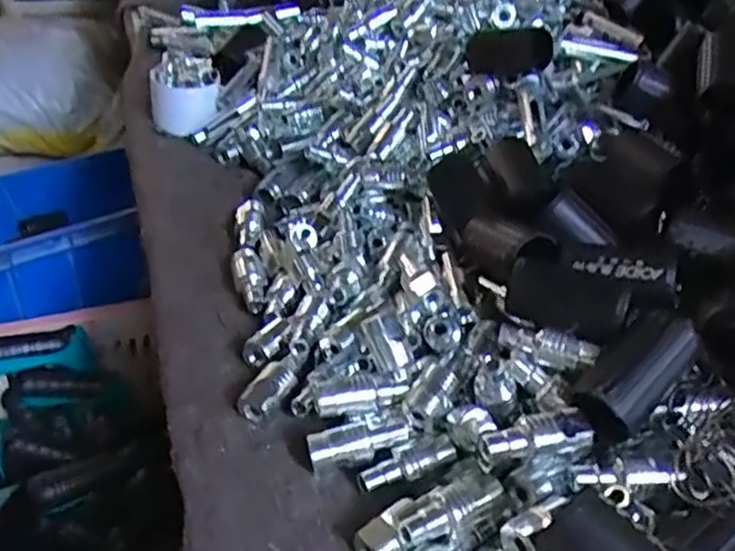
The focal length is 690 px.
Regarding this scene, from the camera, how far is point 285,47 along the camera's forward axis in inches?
26.68

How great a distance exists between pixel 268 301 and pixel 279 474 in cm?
13.1

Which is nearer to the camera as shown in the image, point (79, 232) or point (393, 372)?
point (393, 372)

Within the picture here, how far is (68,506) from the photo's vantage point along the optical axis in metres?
0.637

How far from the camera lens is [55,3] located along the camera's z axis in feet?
6.954

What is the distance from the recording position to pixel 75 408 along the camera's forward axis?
2.487 feet

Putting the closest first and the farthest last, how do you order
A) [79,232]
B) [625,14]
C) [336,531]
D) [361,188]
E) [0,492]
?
1. [336,531]
2. [361,188]
3. [625,14]
4. [0,492]
5. [79,232]

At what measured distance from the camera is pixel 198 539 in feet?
1.054

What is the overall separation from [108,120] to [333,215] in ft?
4.275

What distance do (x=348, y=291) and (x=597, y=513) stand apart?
0.206 meters

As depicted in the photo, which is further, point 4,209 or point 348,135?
point 4,209

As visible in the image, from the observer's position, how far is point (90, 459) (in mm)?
661

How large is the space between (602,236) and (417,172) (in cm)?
15.8

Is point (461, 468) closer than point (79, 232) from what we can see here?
Yes

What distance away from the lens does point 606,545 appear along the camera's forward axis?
26.1 centimetres

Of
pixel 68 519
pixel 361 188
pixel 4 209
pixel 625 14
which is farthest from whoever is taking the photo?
pixel 4 209

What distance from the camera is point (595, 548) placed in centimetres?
26.3

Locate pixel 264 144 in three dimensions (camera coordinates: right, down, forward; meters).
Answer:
(-0.089, -0.113, 0.594)

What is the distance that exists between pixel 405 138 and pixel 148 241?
0.724 feet

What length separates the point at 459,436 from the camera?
35.2cm

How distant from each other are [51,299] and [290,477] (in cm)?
67.7

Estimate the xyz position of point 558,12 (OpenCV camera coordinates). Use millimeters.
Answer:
(170, -234, 612)

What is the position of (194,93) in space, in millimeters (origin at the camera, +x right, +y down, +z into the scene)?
(-161, -169, 640)
